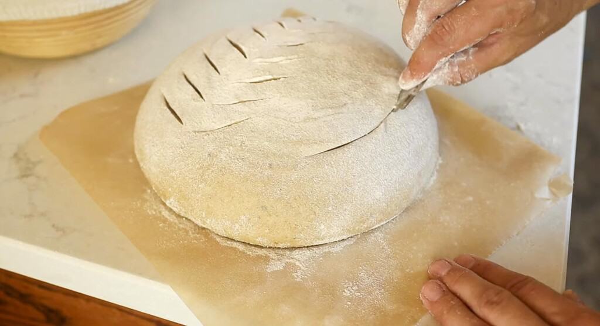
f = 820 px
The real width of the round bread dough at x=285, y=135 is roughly 22.5 centimeters.
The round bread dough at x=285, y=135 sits 60.0 centimeters from the camera.
